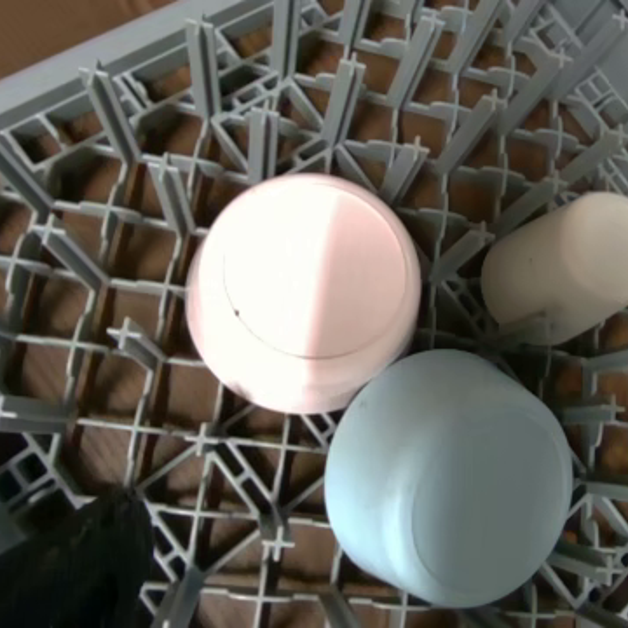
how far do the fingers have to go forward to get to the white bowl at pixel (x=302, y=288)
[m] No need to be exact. about 0.16 m
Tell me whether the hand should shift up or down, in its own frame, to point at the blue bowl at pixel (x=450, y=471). down
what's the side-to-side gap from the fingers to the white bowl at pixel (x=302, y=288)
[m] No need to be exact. left by 0.04 m
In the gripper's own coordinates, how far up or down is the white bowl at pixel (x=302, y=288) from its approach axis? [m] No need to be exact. down by 0.03 m
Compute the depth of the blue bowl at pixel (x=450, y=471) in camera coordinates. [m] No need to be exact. about 0.23 m
